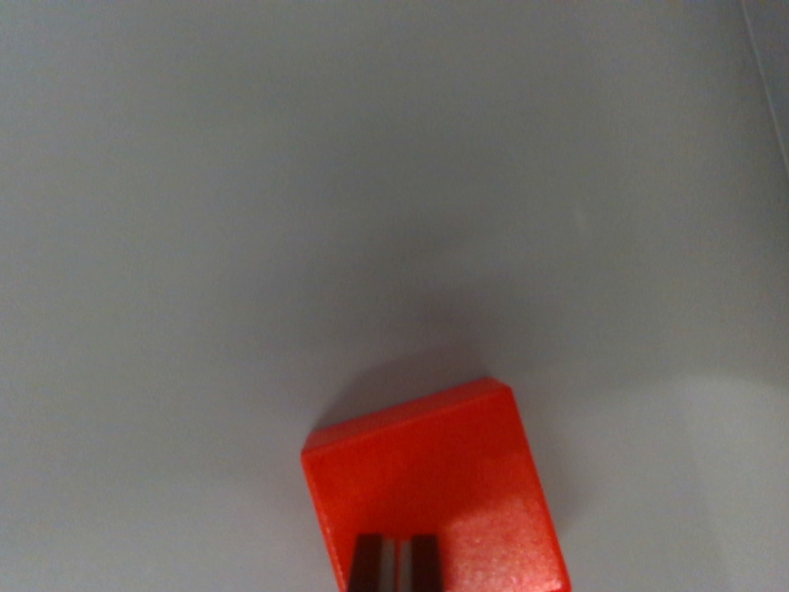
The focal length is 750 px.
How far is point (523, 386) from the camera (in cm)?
17.1
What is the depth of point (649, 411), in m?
0.173
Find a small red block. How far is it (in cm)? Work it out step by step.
Position in the image: (439, 463)
Opposite edges: (326, 546), (537, 481)
Size in the image = sqrt((537 - 326)^2 + (546 - 481)^2) = 221 px
Physical size ≈ 4.3 cm
Distance = focal length * physical size / size in the image = 750 * 4.3 / 221 = 14.6 cm
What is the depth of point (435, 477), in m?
0.149
